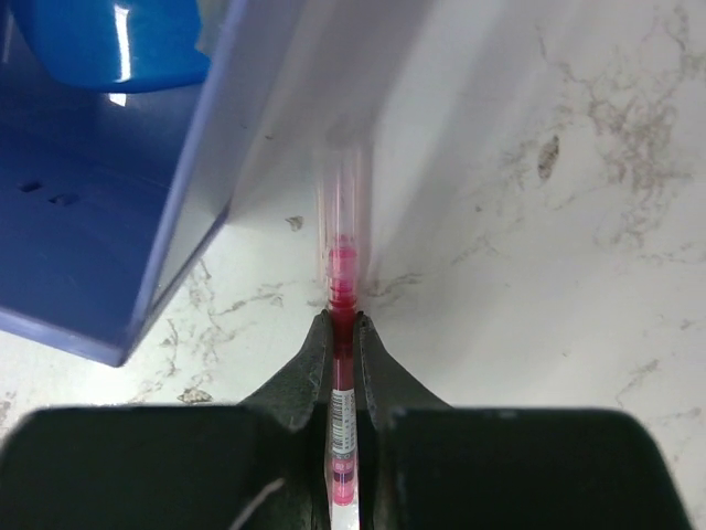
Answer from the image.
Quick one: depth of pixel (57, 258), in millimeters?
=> roughly 83 millimeters
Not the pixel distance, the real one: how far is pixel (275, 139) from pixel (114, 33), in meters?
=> roughly 0.051 meters
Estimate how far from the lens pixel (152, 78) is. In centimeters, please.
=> roughly 12.2 centimeters
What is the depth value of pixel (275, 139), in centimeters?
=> roughly 13.0 centimeters
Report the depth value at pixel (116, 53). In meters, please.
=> roughly 0.119 meters
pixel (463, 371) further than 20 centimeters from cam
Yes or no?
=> no
